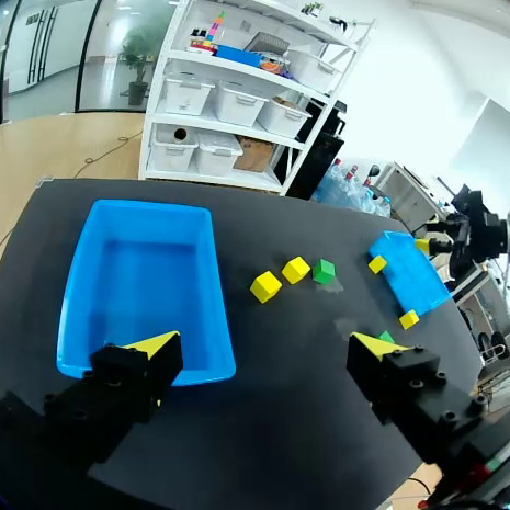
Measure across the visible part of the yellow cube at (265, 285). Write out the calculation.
Actual size ≈ 4.0 cm
Edge pixels: (255, 296), (275, 277)
Size in the image = √((275 - 255)² + (296 - 277)²) = 28 px
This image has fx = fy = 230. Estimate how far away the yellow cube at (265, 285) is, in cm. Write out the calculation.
Distance = focal length · actual size / size in the image = 230 · 4.0 / 28 = 32.9 cm
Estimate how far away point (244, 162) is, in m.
1.715
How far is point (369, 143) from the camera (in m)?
2.090
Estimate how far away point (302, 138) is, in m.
1.660
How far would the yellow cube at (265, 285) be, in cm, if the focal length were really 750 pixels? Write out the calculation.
Distance = focal length · actual size / size in the image = 750 · 4.0 / 28 = 107.1 cm
